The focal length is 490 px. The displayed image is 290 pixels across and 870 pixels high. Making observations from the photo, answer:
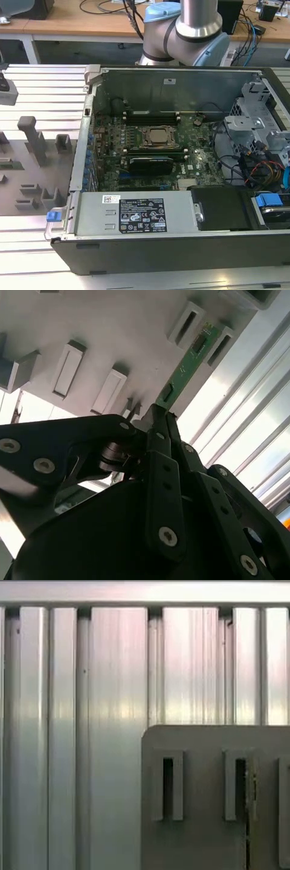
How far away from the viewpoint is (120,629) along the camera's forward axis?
282mm

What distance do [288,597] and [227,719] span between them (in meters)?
0.078

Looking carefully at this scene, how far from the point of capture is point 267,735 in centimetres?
25.6

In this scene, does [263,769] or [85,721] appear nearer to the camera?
[263,769]

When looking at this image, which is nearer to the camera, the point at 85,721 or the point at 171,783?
the point at 171,783

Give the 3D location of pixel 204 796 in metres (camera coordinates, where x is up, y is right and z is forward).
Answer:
(-0.038, 0.032, 0.257)

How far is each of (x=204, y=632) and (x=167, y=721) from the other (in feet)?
0.180

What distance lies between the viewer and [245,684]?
0.269 meters

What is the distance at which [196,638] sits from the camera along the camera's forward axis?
0.275 m

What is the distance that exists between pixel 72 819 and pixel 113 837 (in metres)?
0.025

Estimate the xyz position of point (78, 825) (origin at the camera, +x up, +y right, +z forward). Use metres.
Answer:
(-0.056, -0.036, 0.273)

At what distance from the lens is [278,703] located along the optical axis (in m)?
0.264

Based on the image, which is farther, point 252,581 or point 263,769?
point 252,581

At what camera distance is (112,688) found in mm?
278

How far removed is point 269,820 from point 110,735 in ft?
0.327

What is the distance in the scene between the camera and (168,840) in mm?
257

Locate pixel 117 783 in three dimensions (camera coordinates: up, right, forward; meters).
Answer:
(-0.032, -0.015, 0.271)

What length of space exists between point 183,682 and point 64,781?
86 mm

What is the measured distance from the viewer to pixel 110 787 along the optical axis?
0.891 feet

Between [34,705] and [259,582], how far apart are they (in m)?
0.144

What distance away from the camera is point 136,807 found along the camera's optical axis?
0.268 meters
